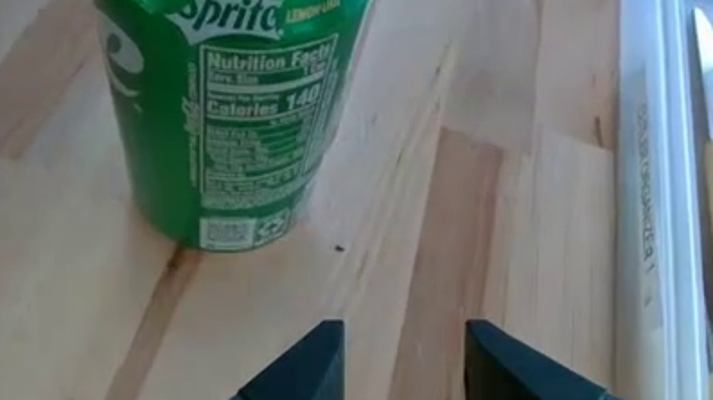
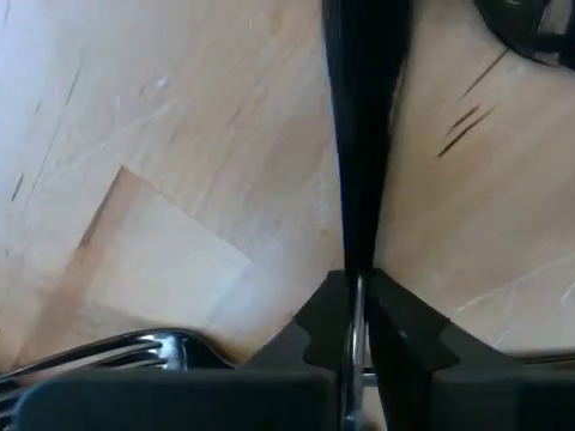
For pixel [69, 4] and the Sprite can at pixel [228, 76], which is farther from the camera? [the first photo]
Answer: pixel [69, 4]
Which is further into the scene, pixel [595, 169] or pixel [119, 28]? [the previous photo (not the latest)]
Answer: pixel [595, 169]
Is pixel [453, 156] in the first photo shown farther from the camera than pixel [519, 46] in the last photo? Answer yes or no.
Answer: yes
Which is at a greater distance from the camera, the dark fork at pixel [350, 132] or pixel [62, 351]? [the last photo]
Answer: pixel [62, 351]
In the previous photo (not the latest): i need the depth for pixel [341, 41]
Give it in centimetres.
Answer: 13.5 cm
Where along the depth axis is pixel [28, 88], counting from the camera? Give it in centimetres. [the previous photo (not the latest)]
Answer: 22.5 cm
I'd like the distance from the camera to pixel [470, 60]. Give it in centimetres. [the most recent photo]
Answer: 7.2 cm
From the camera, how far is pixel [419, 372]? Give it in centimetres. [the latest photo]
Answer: 5.9 cm
